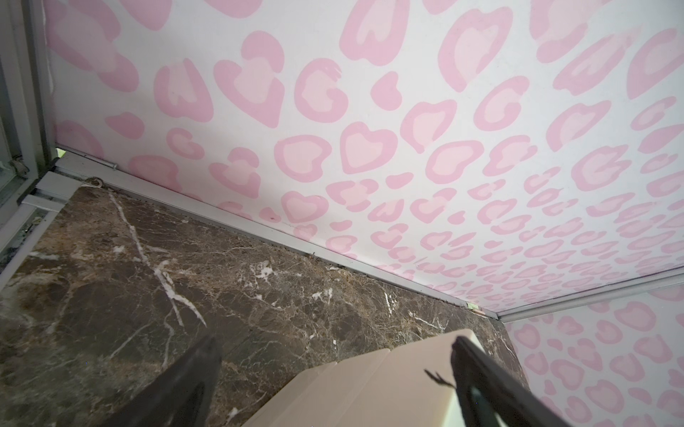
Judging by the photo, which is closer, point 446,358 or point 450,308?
point 446,358

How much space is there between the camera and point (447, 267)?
55.6cm

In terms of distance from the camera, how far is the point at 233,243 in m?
0.319

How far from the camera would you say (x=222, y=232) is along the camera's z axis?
31.6cm

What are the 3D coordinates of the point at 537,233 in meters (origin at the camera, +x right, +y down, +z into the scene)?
(0.398, 0.038, 0.468)

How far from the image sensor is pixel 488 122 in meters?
0.273

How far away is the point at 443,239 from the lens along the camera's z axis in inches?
18.11

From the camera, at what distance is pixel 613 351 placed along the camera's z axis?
2.145ft

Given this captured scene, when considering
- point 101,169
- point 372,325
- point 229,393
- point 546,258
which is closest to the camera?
point 229,393

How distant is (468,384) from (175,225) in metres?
0.310

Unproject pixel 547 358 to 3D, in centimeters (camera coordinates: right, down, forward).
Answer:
(66.9, 42.6, 74.7)

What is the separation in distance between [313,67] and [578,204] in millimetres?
487

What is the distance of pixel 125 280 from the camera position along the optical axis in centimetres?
23.1

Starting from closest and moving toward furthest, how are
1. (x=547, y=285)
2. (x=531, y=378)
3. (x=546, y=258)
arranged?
(x=546, y=258) < (x=547, y=285) < (x=531, y=378)

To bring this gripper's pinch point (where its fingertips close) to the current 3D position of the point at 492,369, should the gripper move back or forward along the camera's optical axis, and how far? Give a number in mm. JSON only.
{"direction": "back", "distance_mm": 21}

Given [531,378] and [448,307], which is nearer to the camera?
[448,307]

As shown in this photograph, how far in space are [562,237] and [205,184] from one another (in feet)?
2.172

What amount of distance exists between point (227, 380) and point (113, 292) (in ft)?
0.444

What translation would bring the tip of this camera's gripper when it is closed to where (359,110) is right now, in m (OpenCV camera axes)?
(0.026, -0.151, 0.154)

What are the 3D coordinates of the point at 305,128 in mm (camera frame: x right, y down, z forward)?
(-31, -86, 261)

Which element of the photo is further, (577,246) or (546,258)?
(546,258)

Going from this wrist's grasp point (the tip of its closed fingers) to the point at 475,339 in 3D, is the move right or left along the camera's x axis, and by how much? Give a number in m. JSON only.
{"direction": "right", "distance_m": 0.098}

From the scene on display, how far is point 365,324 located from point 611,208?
18.68 inches

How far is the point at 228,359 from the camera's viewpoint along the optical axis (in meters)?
0.256

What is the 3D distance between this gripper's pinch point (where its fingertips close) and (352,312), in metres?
0.321

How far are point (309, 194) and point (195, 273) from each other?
16.6 cm

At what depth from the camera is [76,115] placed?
0.235 metres
